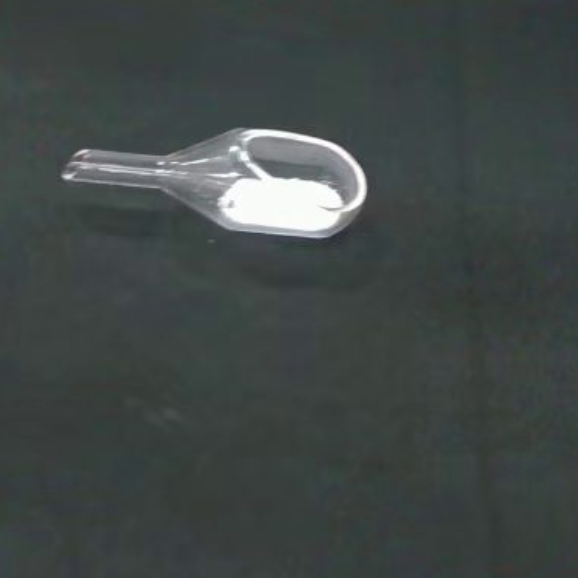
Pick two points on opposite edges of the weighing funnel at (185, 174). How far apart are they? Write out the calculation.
True size ~ 11.1 cm
Endpoints: (68, 163), (365, 191)
Size in pixels = sqrt((365 - 68)**2 + (191 - 163)**2) = 298 px
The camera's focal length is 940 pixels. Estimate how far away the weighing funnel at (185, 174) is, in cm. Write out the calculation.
Depth = focal length * true size / size in pixels = 940 * 11.1 / 298 = 35.0 cm
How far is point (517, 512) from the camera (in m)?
0.279
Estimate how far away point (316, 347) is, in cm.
31.0
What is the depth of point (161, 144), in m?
0.362
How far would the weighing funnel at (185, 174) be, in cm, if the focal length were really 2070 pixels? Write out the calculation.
Depth = focal length * true size / size in pixels = 2070 * 11.1 / 298 = 77.1 cm
